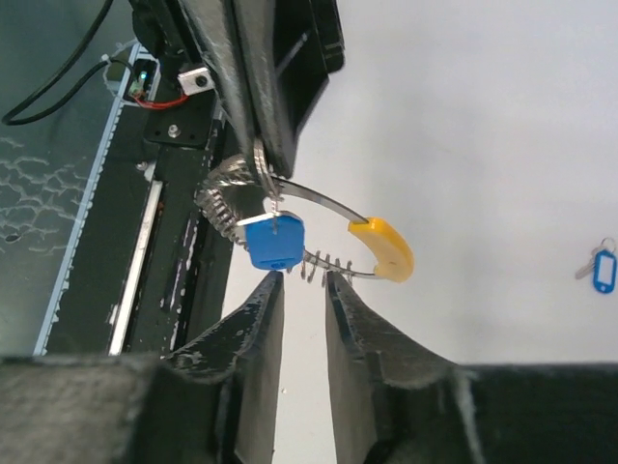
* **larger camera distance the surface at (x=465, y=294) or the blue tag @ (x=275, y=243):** the surface at (x=465, y=294)
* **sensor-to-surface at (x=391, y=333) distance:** 9cm
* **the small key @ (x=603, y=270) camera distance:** 44cm
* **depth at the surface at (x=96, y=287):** 41cm
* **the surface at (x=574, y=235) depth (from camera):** 46cm
